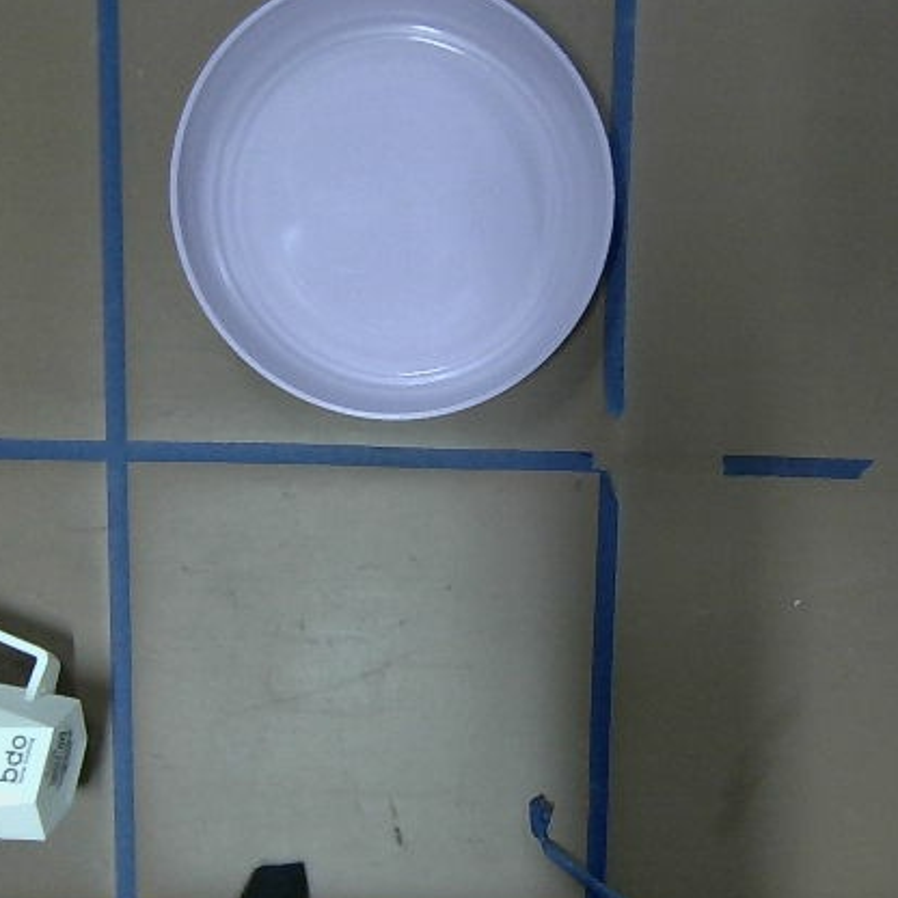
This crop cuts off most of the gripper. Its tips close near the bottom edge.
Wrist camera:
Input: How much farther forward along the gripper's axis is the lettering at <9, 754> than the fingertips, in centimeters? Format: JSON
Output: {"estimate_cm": 25.6}
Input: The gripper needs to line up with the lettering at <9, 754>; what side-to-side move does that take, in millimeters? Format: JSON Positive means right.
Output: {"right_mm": -241}
